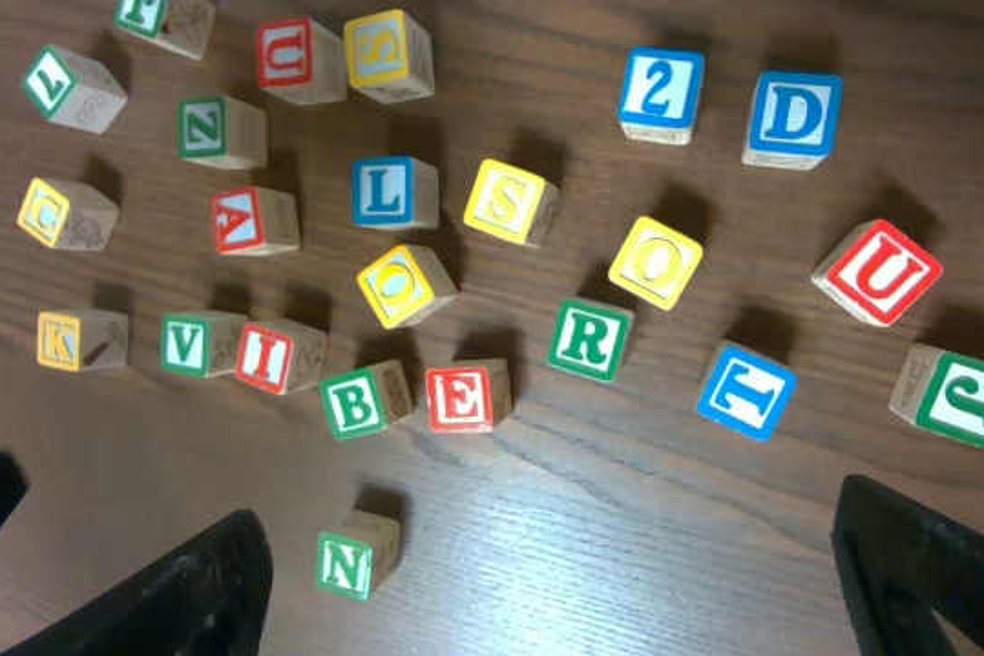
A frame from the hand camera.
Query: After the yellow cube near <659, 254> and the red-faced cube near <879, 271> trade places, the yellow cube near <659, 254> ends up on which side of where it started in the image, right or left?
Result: Right
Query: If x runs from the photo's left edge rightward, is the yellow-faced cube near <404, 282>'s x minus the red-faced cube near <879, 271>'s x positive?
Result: No
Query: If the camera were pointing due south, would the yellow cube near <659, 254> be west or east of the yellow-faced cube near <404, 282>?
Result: West
